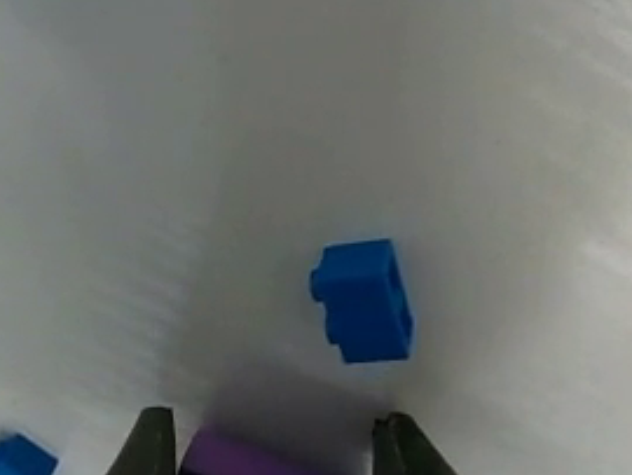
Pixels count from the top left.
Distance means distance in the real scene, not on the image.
Find the distance between the spot at (406, 106) and the spot at (466, 281). Roughly is fine.
-> 3 cm
How far is the spot at (214, 263) from me, looking through this camera?
(a) 9 cm (b) 13 cm
-> b
How far off is the spot at (466, 281) from whoever took this picture?
(a) 58 cm (b) 13 cm (c) 21 cm (d) 35 cm
-> b
Which sits in front relative to the camera, the spot at (268, 370) or the spot at (406, 106)?
(a) the spot at (268, 370) (b) the spot at (406, 106)
-> b
